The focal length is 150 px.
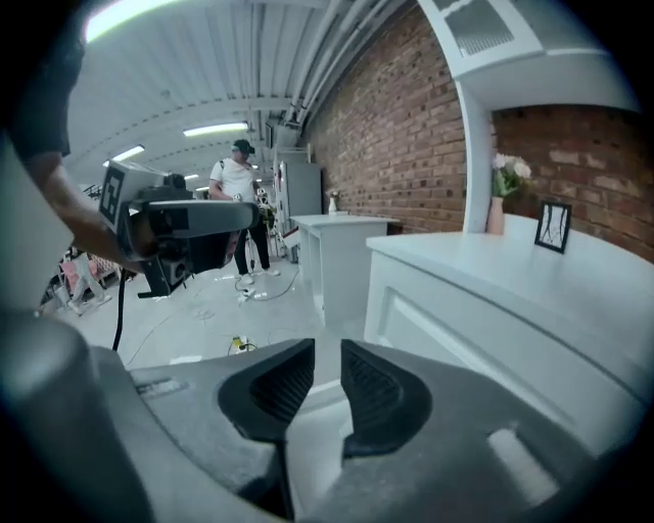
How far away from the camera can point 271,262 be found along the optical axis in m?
2.476

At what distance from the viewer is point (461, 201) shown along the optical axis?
59.5cm

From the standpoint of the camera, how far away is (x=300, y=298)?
56.81 inches

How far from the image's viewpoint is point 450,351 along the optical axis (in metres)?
0.145

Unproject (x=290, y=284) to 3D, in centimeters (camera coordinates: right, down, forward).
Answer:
(-42.6, 25.7, 172.0)

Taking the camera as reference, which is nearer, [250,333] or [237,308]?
[250,333]

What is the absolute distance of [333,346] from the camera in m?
0.907

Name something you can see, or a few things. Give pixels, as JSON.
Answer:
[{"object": "vase", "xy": [498, 210]}]

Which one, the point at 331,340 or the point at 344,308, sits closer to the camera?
the point at 331,340

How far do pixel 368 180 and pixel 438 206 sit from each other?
73.4 centimetres

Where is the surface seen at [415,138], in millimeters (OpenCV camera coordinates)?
(536, -762, 728)

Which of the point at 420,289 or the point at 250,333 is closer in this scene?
the point at 420,289

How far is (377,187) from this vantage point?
1173 millimetres

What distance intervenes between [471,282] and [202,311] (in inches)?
69.22

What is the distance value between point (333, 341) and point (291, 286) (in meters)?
0.888

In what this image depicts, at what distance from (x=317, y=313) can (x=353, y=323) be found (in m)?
0.306

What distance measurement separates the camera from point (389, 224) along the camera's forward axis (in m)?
1.125

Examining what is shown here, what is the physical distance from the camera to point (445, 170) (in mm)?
629
